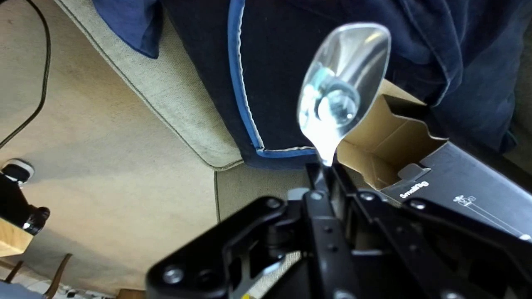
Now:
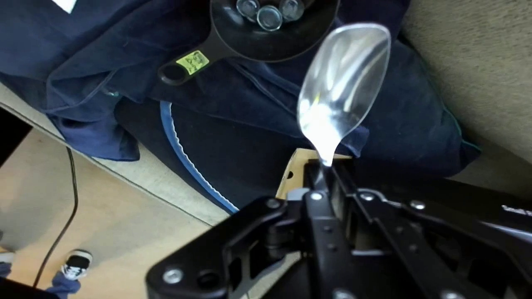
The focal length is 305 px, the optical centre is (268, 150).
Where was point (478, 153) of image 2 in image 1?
[514, 145]
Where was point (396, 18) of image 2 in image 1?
out of view
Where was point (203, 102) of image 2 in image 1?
out of view
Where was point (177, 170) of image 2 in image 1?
[210, 76]
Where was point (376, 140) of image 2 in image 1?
[457, 93]
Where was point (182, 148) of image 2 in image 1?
[239, 45]
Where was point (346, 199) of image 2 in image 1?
on the gripper
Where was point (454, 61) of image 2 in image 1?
out of view
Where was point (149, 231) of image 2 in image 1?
[107, 159]
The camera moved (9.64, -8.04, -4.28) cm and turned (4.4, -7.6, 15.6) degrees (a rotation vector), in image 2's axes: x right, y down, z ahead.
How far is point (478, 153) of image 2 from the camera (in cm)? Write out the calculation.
Same point in image 1: (514, 145)
Lens distortion: small
Without the rotation = (514, 145) rotated by (-4.4, 7.6, -15.6) degrees = (578, 89)
Shift in x = 578 − 478 = 100 px
Pixels from centre = 578 − 268 = 310 px
Depth = (focal length × move right − pixels from centre × move ahead) ÷ shift = (305 × 9.64 − 310 × (-4.28)) ÷ 100 = (2940.2 − (-1326.8)) ÷ 100 = 4267 ÷ 100 = 42.7 cm
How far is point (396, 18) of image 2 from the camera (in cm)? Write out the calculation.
Same point in image 1: out of view, so can't triangulate
Depth ≈ 24.3 cm
